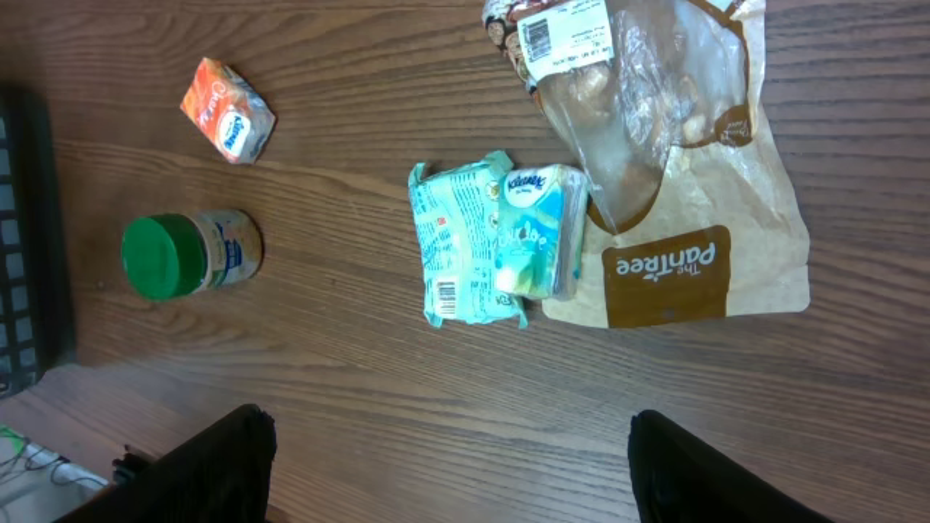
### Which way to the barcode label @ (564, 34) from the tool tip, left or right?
Relative to the gripper, the barcode label @ (564, 34) is on the right.

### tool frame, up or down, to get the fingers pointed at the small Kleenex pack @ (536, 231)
In the gripper's own frame, the vertical direction toward the small Kleenex pack @ (536, 231) is down.

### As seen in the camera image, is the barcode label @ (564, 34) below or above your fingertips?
The barcode label @ (564, 34) appears above the fingertips in the camera image.

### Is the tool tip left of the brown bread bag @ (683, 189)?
Yep

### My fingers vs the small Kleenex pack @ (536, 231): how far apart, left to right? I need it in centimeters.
The side offset from the fingertips to the small Kleenex pack @ (536, 231) works out to 4.1 cm to the right.

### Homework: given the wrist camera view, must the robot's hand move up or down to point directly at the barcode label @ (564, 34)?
As shown by the wrist cam, the gripper reaches the barcode label @ (564, 34) in aim by moving up.

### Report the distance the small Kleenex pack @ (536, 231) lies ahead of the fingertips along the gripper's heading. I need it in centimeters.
In the pointing direction, the distance still to close between the jaws and the small Kleenex pack @ (536, 231) is 17.4 cm.

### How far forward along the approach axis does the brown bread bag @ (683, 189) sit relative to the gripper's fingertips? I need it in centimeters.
The axial distance from the jaws to the brown bread bag @ (683, 189) is 18.1 cm.

